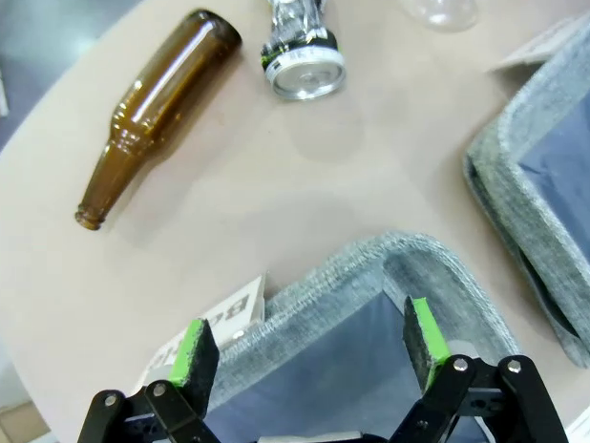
Query: Camera-to-spot at pixel (213, 34) range, in cm?
Result: 22.8 cm
Query: Camera-to-spot at pixel (305, 20) range, in cm?
Result: 21.6 cm
Query: Camera-to-spot at pixel (253, 306) range, in cm?
Result: 19.0 cm
Query: Camera-to-spot at pixel (258, 134) range, in cm?
Result: 26.2 cm
Query: Camera-to-spot at pixel (375, 83) range, in cm?
Result: 25.3 cm
